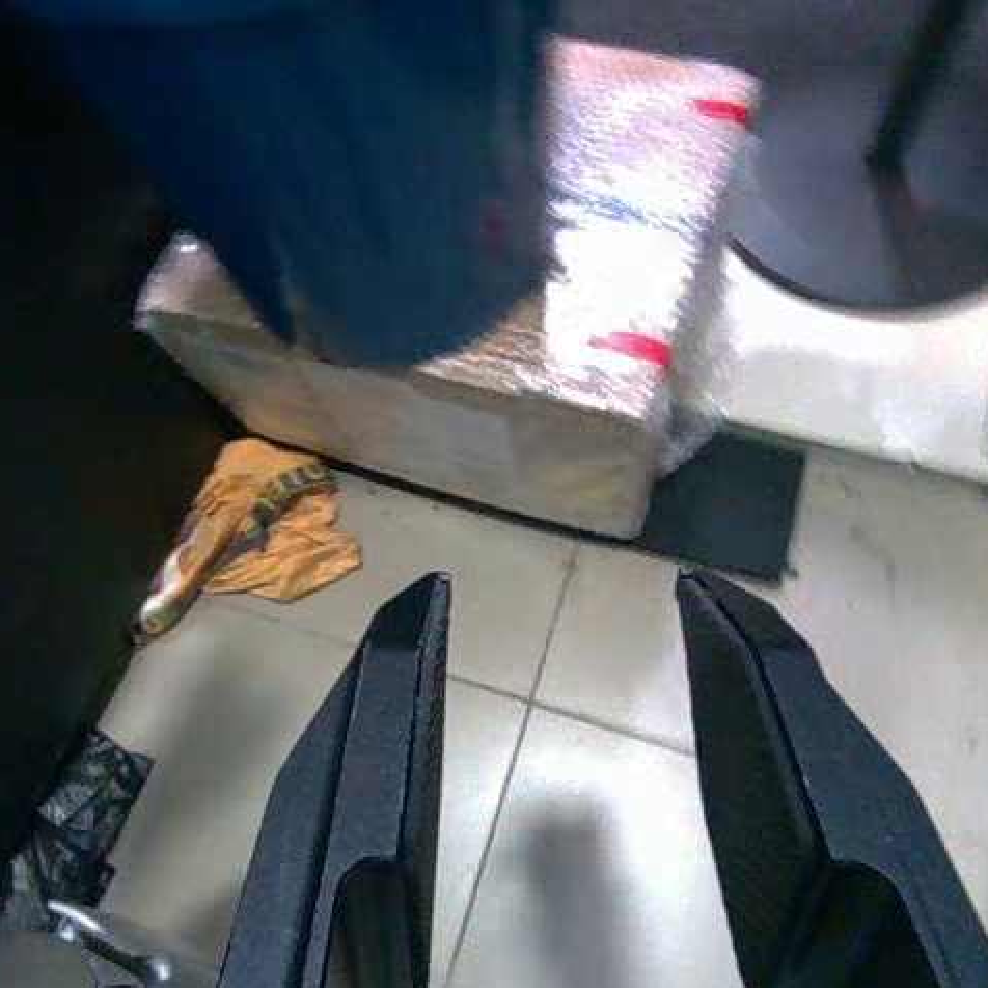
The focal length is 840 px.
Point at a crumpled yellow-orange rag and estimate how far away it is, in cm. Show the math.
Pixel: (254, 532)
Opposite edges: (217, 457), (252, 594)
Size in pixels = √((252 - 217)² + (594 - 457)²) = 141 px
Actual size ≈ 13.6 cm
Distance = focal length · actual size / size in pixels = 840 · 13.6 / 141 = 81.0 cm
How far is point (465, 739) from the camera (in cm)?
72.5
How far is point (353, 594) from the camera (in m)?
0.78
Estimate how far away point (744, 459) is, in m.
0.78
